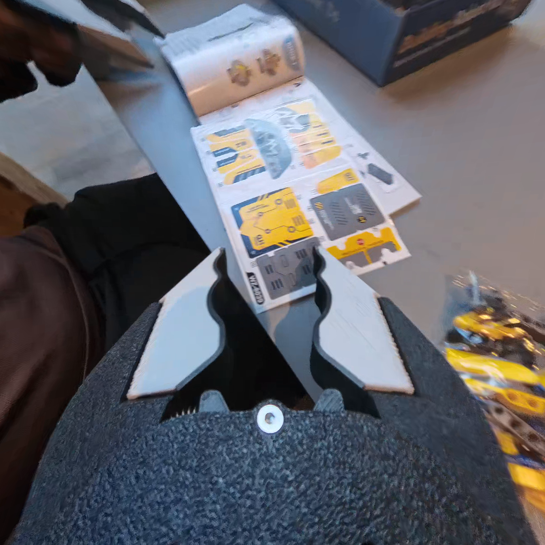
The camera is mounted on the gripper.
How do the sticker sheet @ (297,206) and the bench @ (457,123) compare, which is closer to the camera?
The sticker sheet.

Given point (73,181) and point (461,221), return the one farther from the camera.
Point (73,181).

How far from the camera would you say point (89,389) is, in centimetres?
6.1 cm.

